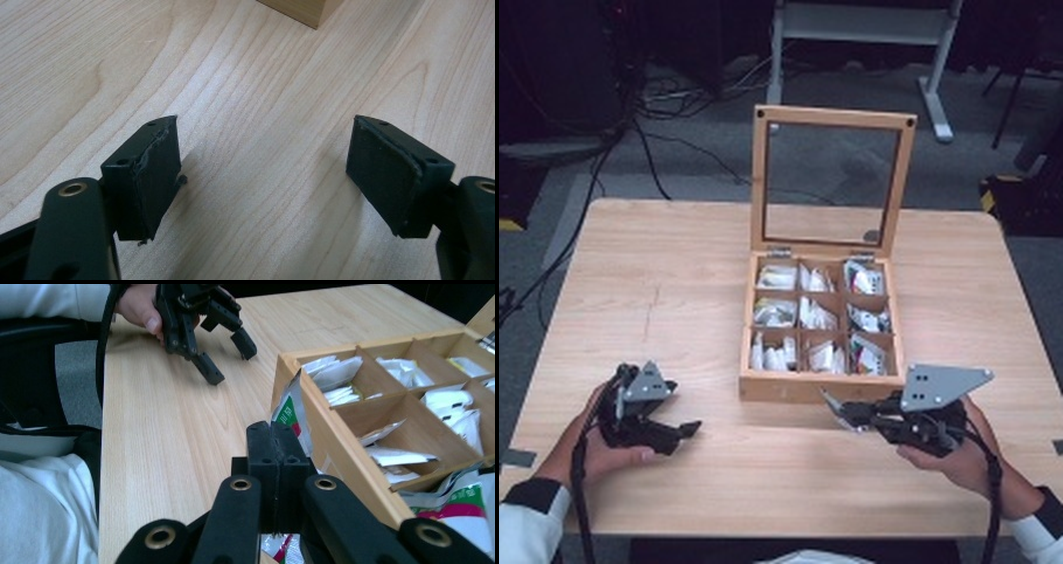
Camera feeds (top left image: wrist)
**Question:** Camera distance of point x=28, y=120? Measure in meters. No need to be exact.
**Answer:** 0.11m

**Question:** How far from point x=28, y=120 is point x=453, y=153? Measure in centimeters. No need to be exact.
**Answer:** 19cm

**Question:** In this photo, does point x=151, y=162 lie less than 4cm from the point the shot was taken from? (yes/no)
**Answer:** no

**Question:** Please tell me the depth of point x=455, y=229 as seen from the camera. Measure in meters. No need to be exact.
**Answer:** 0.05m

